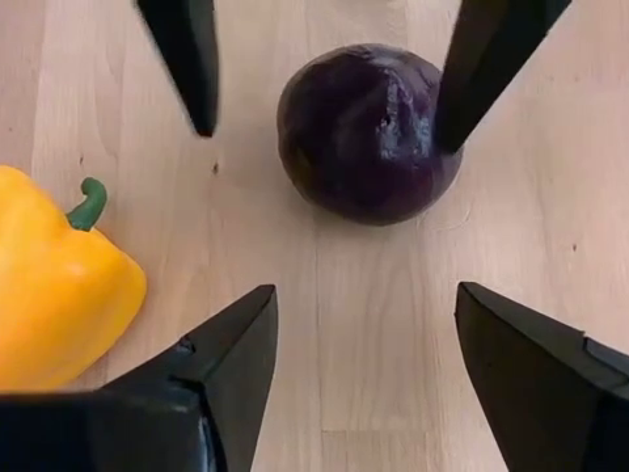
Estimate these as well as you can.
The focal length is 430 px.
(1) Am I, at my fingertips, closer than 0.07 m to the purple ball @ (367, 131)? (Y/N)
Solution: Y
